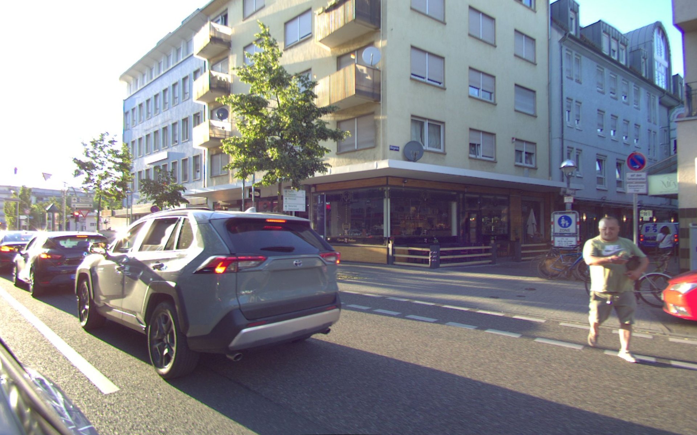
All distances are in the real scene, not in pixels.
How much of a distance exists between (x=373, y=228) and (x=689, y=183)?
1161 cm

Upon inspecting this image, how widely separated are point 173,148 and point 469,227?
23168 mm

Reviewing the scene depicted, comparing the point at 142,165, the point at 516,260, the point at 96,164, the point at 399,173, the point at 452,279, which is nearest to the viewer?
the point at 452,279

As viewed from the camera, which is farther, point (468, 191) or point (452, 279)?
point (468, 191)

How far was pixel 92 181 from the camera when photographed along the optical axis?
26.1m

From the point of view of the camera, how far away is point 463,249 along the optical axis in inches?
572

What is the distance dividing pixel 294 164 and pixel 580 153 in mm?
20677

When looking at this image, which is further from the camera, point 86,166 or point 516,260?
point 86,166

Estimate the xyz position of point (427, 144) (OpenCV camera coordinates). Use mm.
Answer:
(3862, -3222, 16572)

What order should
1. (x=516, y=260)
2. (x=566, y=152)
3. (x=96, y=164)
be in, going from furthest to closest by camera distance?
(x=96, y=164) → (x=566, y=152) → (x=516, y=260)

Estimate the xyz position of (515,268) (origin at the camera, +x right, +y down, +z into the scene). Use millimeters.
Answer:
(6620, 1963, 13911)

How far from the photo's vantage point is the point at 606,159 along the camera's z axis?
2555 centimetres

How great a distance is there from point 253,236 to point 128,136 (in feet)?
127

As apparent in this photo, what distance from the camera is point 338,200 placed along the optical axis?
16.7 meters

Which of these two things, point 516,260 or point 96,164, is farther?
point 96,164

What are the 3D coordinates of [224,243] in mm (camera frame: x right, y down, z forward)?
(-1051, 235, 3201)

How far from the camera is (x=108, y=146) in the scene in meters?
27.6

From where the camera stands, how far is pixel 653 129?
99.2 ft

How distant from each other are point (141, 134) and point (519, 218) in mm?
32069

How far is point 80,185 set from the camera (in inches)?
1047

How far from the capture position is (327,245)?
4.12 m

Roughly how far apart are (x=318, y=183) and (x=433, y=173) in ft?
18.4

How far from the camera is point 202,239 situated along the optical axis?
3388mm
